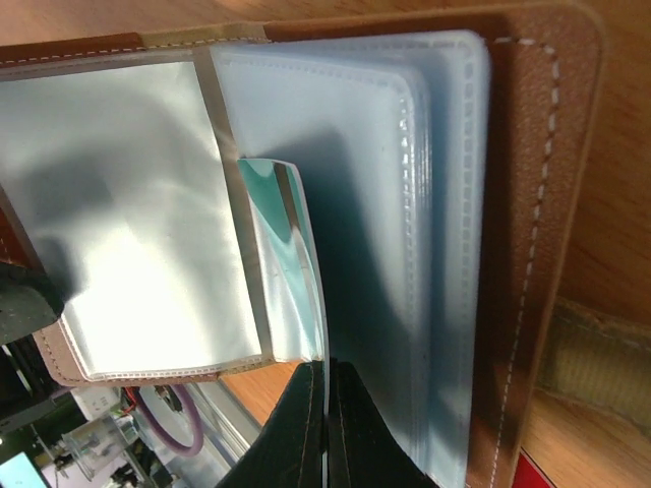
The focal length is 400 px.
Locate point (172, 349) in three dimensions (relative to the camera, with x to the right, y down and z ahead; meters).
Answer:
(-0.051, 0.037, 0.136)

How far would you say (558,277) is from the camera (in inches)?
2.50

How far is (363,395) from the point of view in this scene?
0.073m

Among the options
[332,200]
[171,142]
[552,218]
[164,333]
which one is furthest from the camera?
[164,333]

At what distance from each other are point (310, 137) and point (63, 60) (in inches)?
2.60

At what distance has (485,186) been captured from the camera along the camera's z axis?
0.063 meters

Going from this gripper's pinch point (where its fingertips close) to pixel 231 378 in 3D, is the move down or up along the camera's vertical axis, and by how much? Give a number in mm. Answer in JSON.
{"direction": "down", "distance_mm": 43}

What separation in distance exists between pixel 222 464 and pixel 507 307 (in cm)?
33.6

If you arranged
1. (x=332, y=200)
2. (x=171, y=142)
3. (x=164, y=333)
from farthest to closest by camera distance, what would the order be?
(x=164, y=333) → (x=171, y=142) → (x=332, y=200)

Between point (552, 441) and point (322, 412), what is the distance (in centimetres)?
5.0

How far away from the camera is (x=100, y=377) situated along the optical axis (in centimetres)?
14.3

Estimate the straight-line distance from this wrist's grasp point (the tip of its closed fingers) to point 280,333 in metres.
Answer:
0.039

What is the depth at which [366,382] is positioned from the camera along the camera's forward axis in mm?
99

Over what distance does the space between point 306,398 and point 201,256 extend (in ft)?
0.214

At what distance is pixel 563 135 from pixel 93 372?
0.158m

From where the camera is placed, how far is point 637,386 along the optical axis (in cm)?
6.4

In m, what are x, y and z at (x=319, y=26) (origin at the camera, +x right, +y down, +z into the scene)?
(0.000, -0.040, 0.074)

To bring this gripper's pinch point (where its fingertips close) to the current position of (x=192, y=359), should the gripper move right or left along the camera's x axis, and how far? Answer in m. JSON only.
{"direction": "left", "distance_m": 0.045}

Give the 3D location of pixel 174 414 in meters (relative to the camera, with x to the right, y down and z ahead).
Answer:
(-0.130, 0.152, 0.349)

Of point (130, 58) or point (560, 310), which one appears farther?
point (130, 58)

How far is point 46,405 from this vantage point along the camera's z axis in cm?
29.1

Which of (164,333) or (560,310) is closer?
(560,310)

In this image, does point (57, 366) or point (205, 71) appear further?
point (57, 366)

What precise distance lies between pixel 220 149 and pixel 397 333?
6.7 cm

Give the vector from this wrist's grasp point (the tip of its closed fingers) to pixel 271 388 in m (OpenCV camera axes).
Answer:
(-0.024, 0.034, 0.088)

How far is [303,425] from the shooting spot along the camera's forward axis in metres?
0.065

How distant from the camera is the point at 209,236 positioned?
0.397 feet
